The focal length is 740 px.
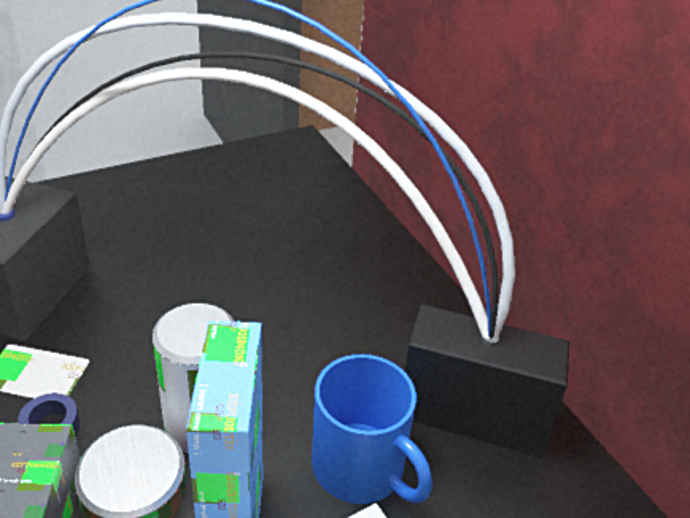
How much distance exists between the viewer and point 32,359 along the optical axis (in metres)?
0.71

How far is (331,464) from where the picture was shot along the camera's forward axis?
599 mm

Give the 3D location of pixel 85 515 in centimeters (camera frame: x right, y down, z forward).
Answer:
(-20.2, 19.8, 58.0)

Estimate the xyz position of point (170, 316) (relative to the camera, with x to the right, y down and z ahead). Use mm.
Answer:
(-140, 46, 595)

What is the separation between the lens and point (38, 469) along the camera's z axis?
0.55 metres

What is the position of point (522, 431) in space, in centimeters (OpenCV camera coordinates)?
(14.9, 14.5, 65.0)

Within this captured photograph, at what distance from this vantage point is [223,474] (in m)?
0.47

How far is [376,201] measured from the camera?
943 mm

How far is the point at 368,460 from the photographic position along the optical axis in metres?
0.58

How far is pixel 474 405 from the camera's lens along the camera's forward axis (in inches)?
25.49

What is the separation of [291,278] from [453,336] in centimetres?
24.4

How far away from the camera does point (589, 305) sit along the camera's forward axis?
2.509 ft

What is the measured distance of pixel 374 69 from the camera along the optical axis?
50.4 cm
